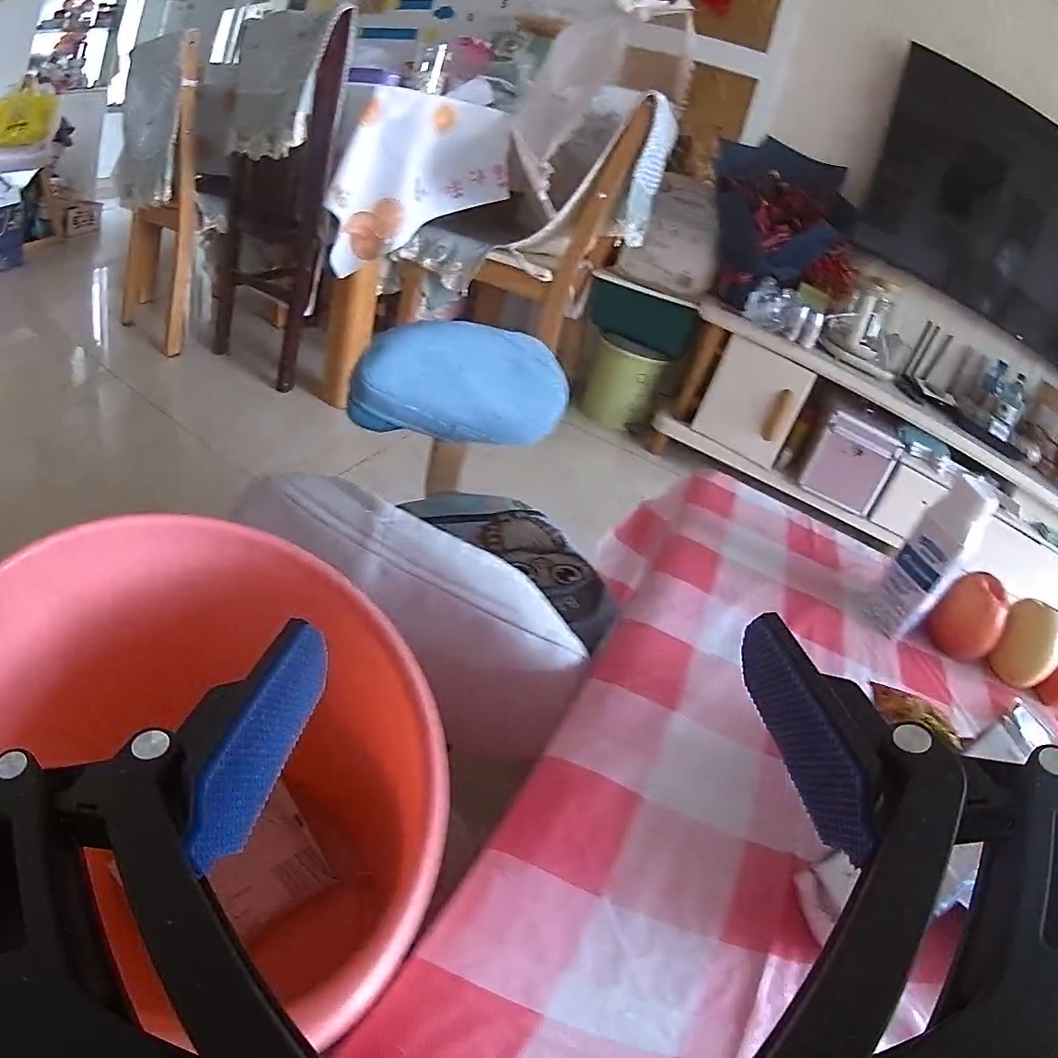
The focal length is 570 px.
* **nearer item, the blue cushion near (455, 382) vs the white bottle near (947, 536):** The white bottle.
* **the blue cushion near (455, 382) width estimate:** 13.3 centimetres.
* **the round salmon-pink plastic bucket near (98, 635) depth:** 19.0 centimetres.
